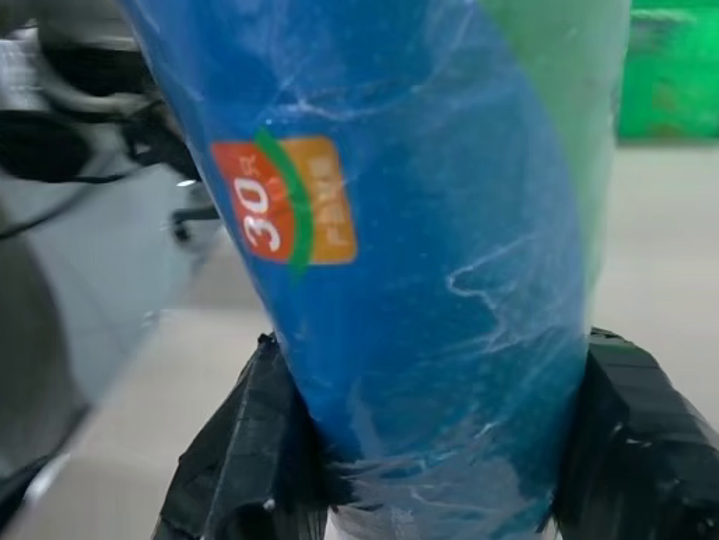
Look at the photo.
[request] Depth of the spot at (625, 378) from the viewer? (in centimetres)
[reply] Its depth is about 6.5cm.
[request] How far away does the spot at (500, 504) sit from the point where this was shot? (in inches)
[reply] Its depth is about 2.7in.
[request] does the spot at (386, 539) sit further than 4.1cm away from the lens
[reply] yes
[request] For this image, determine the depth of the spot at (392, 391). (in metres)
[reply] The depth is 0.059m.
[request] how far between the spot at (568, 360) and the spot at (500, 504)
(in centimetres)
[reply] Straight line: 2.2cm.
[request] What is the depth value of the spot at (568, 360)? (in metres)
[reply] Close to 0.063m.
